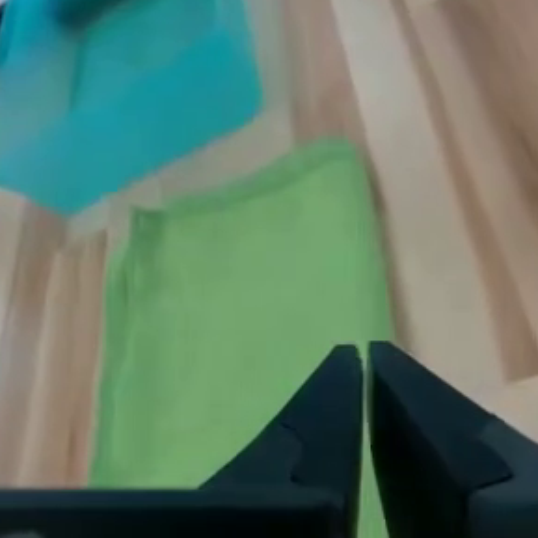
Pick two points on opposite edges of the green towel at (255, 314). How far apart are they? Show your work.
Real span ≈ 15.7 cm
Edge pixels: (103, 372), (382, 266)
Apparent span = √((382 − 103)² + (372 − 266)²) = 298 px
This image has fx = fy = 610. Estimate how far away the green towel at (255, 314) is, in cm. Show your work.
Distance from the camera = focal length × real span / apparent span = 610 × 15.7 / 298 = 32.1 cm
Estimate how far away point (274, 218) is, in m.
0.33
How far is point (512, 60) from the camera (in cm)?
31.1
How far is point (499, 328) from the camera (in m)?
0.24
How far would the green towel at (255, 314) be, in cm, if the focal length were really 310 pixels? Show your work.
Distance from the camera = focal length × real span / apparent span = 310 × 15.7 / 298 = 16.3 cm
